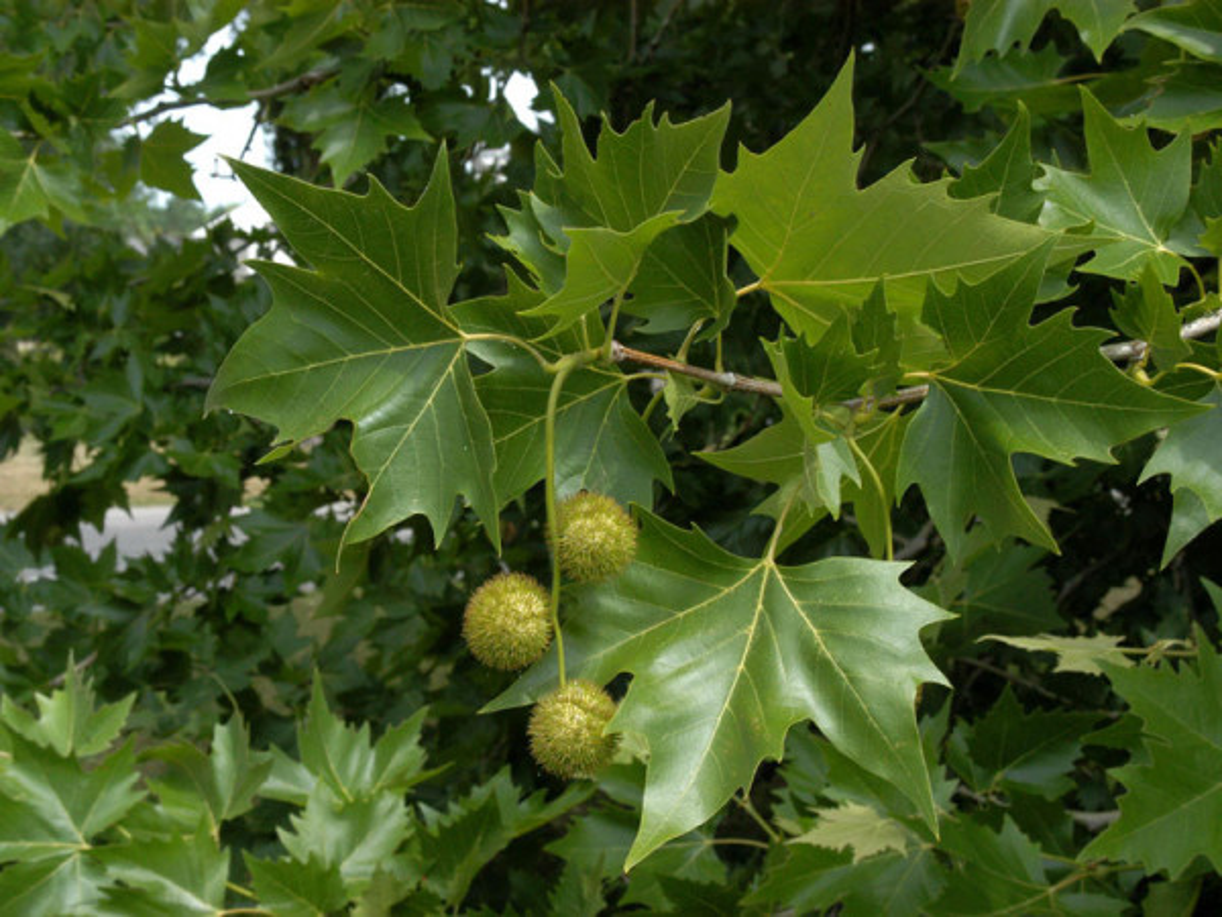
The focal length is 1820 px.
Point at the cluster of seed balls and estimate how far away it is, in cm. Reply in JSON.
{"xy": [530, 632], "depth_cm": 53.9}
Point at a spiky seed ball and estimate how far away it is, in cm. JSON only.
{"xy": [573, 730], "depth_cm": 52.8}
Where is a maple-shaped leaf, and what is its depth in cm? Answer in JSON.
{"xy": [750, 669], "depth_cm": 52.6}
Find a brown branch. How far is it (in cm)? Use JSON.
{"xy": [862, 404], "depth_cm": 55.6}
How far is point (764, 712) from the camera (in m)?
0.520
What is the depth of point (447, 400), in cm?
54.4
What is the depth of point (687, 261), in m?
0.570
